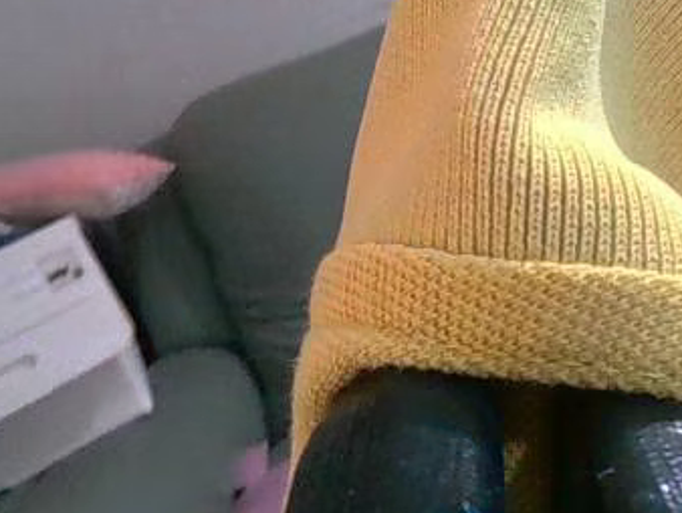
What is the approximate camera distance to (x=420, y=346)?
64mm

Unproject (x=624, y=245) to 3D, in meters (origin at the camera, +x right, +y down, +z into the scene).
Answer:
(0.024, -0.001, 0.067)

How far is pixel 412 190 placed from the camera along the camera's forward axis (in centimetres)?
7.7

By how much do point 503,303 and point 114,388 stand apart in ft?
3.821

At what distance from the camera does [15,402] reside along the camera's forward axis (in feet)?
3.570

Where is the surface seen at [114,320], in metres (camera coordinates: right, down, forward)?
(-0.296, 0.083, 1.130)

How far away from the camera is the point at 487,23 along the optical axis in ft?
0.278

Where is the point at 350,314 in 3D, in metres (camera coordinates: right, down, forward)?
(0.001, 0.005, 0.072)

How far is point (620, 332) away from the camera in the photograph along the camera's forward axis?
0.060 m

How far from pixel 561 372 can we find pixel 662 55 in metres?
0.072

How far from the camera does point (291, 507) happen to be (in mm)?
62

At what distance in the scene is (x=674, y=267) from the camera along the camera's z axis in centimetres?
6.7

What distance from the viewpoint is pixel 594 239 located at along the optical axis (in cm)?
6.7

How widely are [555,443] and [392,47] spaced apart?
6.1 centimetres

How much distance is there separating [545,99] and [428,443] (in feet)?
0.122

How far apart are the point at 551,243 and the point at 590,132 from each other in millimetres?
17

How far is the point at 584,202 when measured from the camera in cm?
6.8
